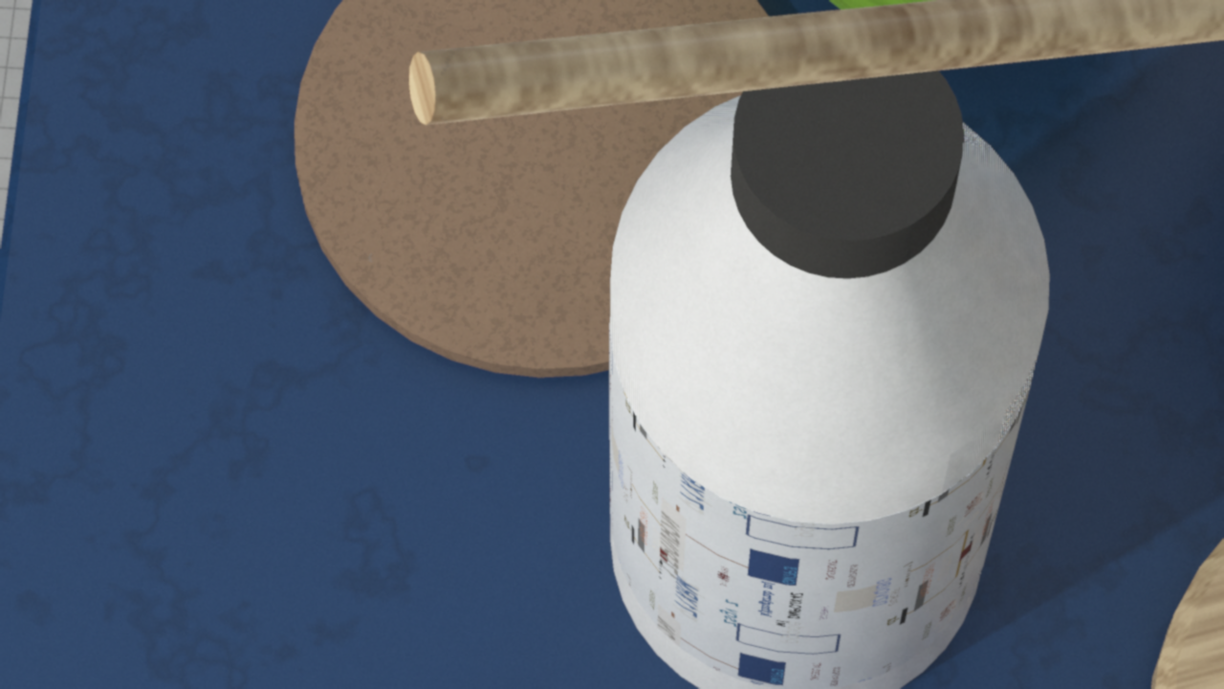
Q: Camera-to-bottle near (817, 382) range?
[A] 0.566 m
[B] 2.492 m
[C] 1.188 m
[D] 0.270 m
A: A
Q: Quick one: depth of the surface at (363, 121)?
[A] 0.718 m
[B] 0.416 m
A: A
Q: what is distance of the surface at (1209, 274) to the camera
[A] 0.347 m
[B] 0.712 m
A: B
